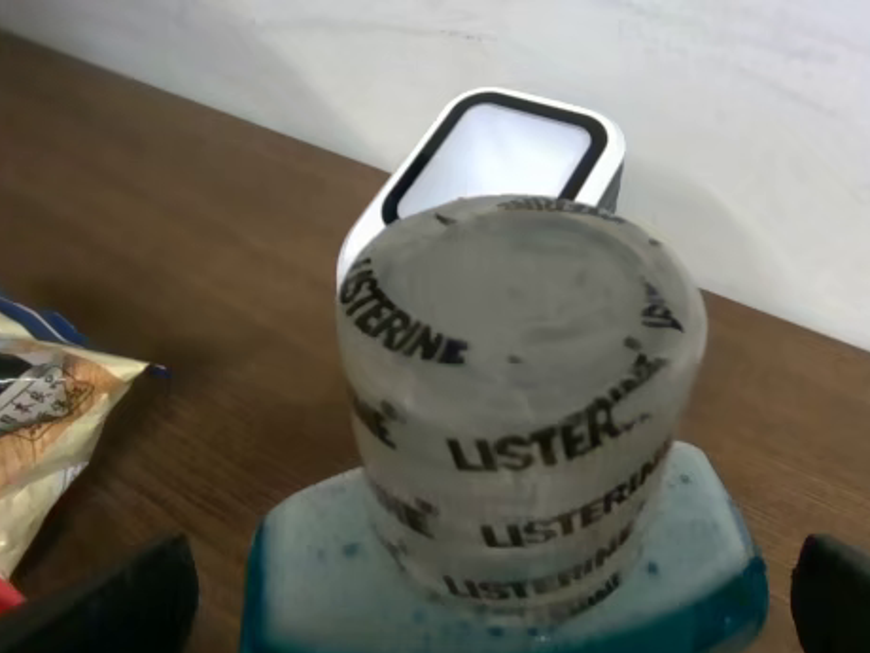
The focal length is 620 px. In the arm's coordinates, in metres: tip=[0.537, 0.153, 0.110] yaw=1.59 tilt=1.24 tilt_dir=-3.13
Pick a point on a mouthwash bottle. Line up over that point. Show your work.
Mouthwash bottle: at (517, 381)
Going straight down, the gripper lands at: (490, 564)
Error right in the picture ≈ 0.001 m
Error up in the picture ≈ -0.014 m (measured parallel to the ground, though from here the point appears above the landing spot)
Picture right, in the arm's axes = (cos(yaw), sin(yaw)) = (cos(1.59), sin(1.59)) = (-0.019, 1.000)
Picture up, in the arm's axes = (-sin(yaw), cos(yaw)) = (-1.000, -0.019)
Move = error right * picture right + error up * picture up = 0.001 * (-0.019, 1.000) + (-0.014) * (-1.000, -0.019) = (0.014, 0.001) m
Goal = tip + move = (0.537, 0.153) + (0.014, 0.001) = (0.551, 0.154) m
Distance to move = sqrt(0.014^2 + 0.001^2) = 0.014 m
Lined up before the move (within 0.02 m)? 0.014 < 0.02, so yes
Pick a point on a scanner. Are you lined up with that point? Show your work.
Scanner: at (502, 159)
Going straight down, the gripper lands at: (490, 564)
Error right in the picture ≈ 0.004 m
Error up in the picture ≈ 0.201 m
Picture right, in the arm's axes = (cos(yaw), sin(yaw)) = (cos(1.59), sin(1.59)) = (-0.019, 1.000)
Picture up, in the arm's axes = (-sin(yaw), cos(yaw)) = (-1.000, -0.019)
Move = error right * picture right + error up * picture up = 0.004 * (-0.019, 1.000) + 0.201 * (-1.000, -0.019) = (-0.201, 0.000) m
Goal = tip + move = (0.537, 0.153) + (-0.201, 0.000) = (0.336, 0.153) m
Distance to move = sqrt((-0.201)^2 + 0.000^2) = 0.201 m
Lined up (within 0.02 m)? 0.201 >= 0.02, so no
